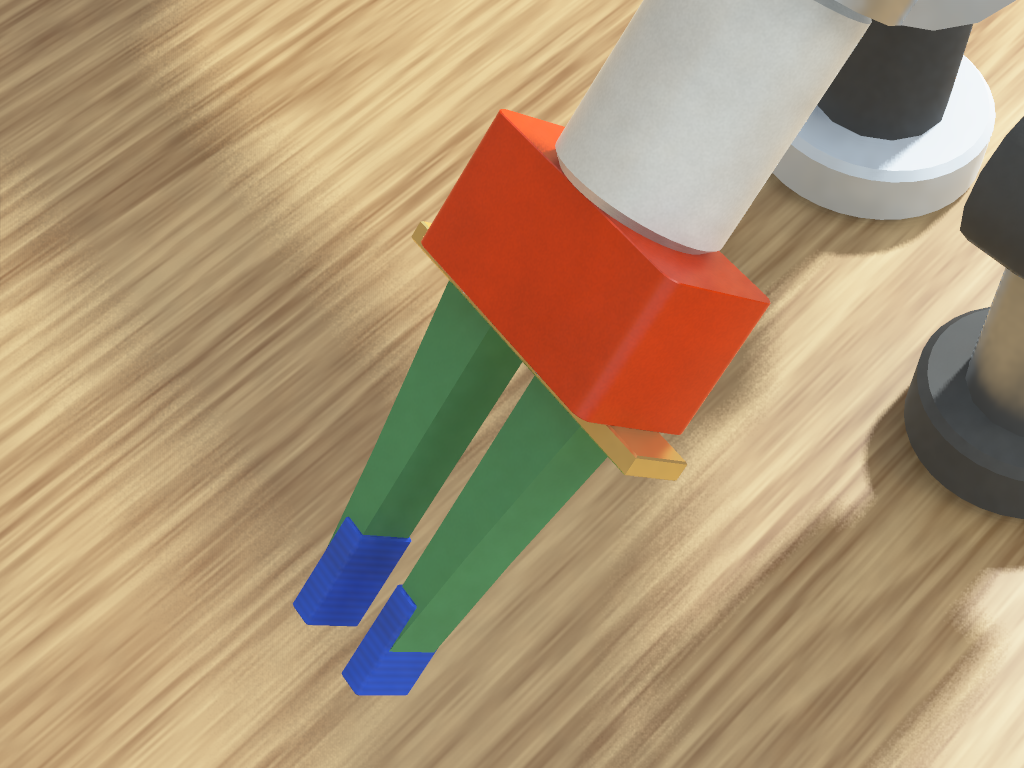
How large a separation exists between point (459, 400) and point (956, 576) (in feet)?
1.421

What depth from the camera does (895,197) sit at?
1021 mm

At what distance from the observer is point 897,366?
979 mm

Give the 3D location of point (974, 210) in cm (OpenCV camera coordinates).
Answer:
(18.9, -7.1, 84.0)

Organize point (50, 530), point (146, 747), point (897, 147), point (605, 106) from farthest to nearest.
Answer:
point (897, 147)
point (50, 530)
point (146, 747)
point (605, 106)

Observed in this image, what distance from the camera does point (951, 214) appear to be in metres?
1.045

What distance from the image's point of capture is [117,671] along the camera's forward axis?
0.848 metres

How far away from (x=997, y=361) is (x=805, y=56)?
454 mm

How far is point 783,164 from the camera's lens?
103.7cm

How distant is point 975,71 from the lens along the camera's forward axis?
3.481ft

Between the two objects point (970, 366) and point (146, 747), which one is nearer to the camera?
point (146, 747)

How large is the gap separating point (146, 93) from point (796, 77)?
644mm

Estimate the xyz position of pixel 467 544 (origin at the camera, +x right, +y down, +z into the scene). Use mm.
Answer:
(-11, 41, 522)

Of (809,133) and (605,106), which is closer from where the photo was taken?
(605,106)

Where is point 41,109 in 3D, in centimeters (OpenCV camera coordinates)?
(-24.0, -14.0, 104.7)

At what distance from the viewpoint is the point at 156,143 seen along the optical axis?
103.8cm

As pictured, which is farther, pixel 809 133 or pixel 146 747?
pixel 809 133

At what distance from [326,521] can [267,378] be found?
0.278ft

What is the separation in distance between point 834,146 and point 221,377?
0.324 meters

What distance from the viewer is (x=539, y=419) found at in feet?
1.672

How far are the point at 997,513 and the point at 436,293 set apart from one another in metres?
0.282

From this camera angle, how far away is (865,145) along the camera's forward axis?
1022 mm

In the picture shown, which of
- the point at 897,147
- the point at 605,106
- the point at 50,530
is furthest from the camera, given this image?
the point at 897,147
